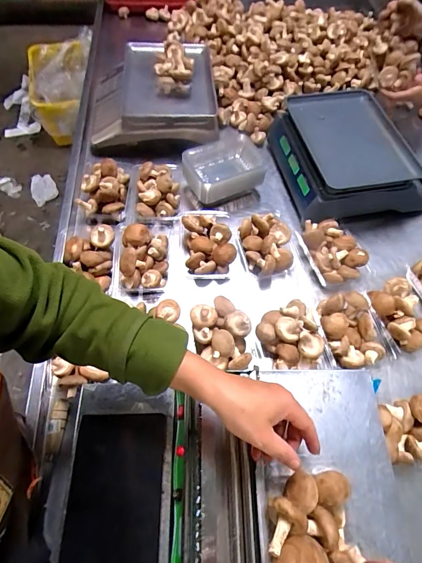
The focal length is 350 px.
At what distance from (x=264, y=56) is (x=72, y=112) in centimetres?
113.5

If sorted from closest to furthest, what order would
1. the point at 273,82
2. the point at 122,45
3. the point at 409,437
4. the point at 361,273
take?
the point at 409,437 → the point at 361,273 → the point at 273,82 → the point at 122,45

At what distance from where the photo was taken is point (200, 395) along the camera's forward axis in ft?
1.267

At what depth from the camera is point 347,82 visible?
1.130 m

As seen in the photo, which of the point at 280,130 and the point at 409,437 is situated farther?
the point at 280,130

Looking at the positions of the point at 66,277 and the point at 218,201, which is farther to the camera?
the point at 218,201

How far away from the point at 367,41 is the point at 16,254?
1330mm

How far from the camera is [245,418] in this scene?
0.371 m

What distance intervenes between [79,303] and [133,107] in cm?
74.9

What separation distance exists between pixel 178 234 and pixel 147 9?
1.023 meters

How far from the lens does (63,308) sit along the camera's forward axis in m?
0.396

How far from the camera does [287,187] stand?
3.076 feet

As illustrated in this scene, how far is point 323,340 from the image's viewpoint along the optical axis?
2.165 ft

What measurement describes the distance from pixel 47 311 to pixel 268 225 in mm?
539

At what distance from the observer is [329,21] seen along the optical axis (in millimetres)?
1148

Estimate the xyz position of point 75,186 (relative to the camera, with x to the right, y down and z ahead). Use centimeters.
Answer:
(-32.3, -22.6, 83.3)

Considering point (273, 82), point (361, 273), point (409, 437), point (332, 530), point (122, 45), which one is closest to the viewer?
point (332, 530)

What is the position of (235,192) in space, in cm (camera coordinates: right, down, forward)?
(6.1, -21.7, 85.3)

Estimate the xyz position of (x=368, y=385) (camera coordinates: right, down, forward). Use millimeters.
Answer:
(226, 150, 501)

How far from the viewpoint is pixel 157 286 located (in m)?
0.719

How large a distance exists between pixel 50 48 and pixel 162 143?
168.5cm

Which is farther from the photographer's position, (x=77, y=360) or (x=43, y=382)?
(x=43, y=382)

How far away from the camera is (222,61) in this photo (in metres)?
1.130
